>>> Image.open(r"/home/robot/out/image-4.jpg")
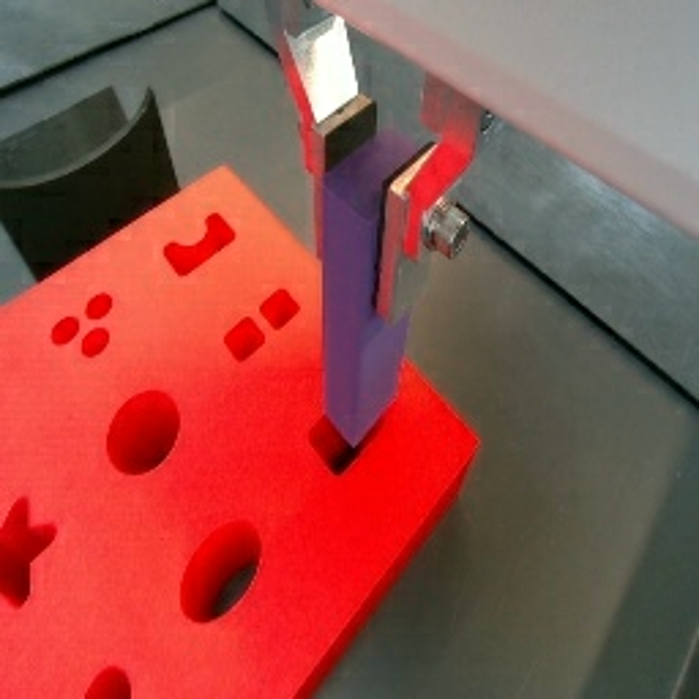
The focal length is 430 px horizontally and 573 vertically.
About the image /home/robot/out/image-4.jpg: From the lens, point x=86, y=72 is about 466 mm away.
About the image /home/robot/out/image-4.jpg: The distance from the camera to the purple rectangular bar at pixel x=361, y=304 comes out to 140 mm.
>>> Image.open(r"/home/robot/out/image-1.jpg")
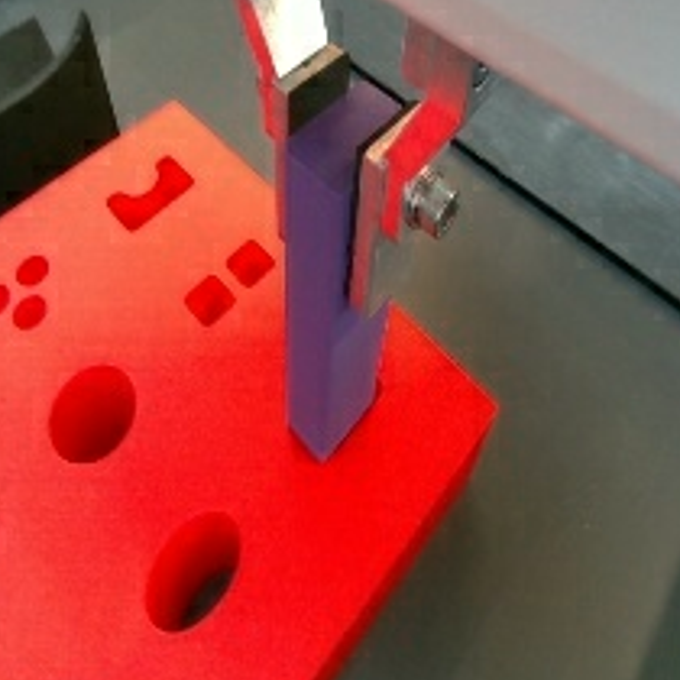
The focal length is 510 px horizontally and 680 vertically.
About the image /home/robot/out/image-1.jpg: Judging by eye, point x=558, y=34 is 66 mm from the camera.
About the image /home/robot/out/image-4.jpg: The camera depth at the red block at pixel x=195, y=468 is 202 mm.
